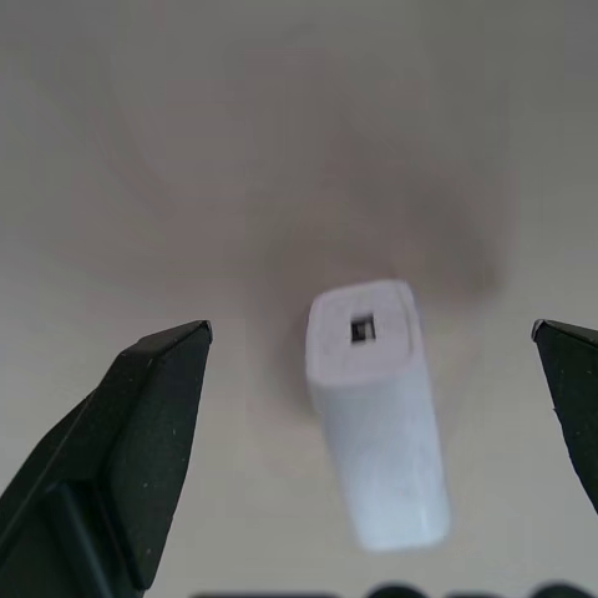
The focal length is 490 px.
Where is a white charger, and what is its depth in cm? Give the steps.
Pixel: (374, 424)
Edges: (322, 428), (434, 407)
Size in pixels = √((434 - 322)² + (428 - 407)²) = 114 px
True size ≈ 2.3 cm
Depth = focal length · true size / size in pixels = 490 · 2.3 / 114 = 9.9 cm
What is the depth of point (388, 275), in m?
0.118
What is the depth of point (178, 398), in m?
0.083
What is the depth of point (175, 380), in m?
0.081
